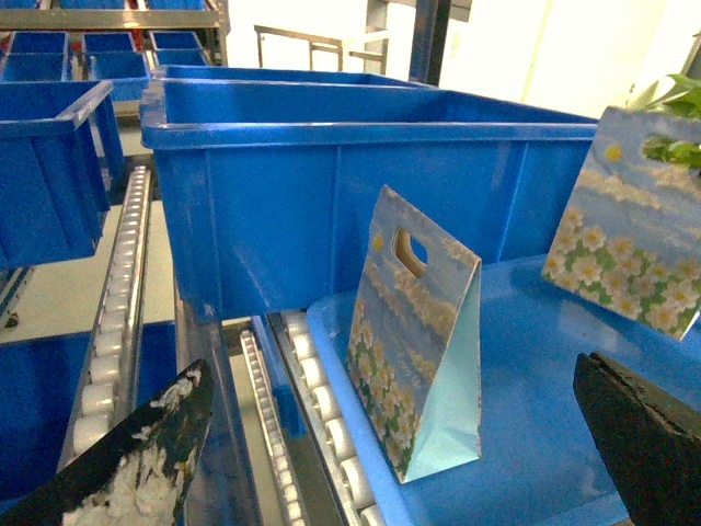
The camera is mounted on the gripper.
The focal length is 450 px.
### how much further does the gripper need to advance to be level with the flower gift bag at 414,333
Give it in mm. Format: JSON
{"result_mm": 129}

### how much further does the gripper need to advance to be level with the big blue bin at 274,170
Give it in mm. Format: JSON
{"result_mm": 260}

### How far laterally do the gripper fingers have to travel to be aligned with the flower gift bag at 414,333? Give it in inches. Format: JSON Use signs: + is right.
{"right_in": 0.9}

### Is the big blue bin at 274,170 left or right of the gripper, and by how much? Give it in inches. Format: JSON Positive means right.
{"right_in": -2.9}

